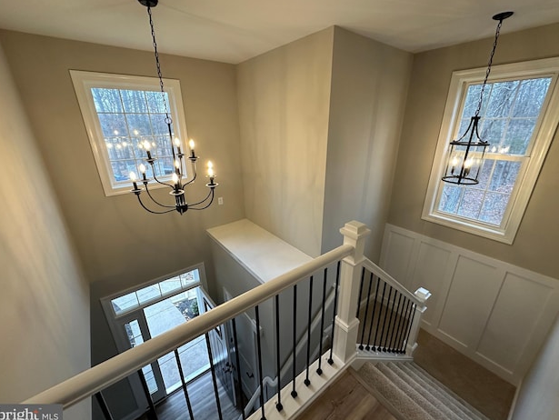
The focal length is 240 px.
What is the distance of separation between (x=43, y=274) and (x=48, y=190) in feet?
3.75

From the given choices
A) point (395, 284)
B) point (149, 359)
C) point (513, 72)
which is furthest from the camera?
point (513, 72)

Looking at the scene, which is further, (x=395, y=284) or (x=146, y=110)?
(x=146, y=110)

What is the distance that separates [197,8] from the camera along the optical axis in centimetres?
187

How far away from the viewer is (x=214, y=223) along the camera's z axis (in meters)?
4.02

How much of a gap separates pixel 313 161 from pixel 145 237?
2.62 metres

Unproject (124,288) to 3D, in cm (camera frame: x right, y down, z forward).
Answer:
(-223, 114, 345)

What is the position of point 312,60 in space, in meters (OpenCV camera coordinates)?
(0.34, -1.53, 2.41)

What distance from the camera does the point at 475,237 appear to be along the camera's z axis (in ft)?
9.64

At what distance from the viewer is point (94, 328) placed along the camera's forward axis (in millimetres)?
3349

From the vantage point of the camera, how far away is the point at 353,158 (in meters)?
2.83

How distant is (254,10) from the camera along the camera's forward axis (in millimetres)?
1872

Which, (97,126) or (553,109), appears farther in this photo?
(97,126)

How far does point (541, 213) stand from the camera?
95.4 inches

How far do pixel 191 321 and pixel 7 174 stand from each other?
184 cm

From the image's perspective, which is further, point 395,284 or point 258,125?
point 258,125

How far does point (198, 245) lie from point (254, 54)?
292 cm

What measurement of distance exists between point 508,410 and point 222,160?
483cm

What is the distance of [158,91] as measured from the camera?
3161 millimetres

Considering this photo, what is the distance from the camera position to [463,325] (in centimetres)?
323

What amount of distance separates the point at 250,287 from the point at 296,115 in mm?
2233

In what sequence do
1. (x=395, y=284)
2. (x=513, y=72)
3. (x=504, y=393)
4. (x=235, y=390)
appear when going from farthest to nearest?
(x=235, y=390), (x=504, y=393), (x=513, y=72), (x=395, y=284)

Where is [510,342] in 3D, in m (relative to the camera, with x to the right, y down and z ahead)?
(2.81, 1.61, 2.84)
